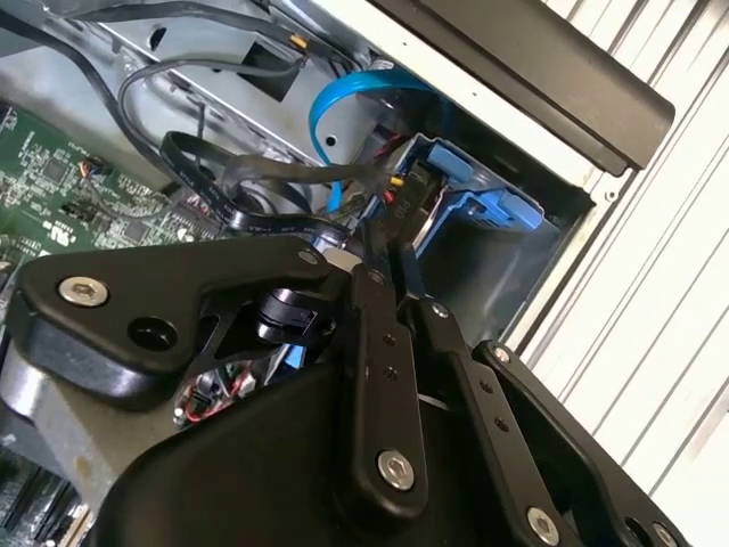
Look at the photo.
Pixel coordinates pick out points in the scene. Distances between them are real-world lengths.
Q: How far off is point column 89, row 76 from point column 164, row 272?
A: ~262 millimeters
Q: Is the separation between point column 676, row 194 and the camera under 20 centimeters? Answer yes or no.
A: no
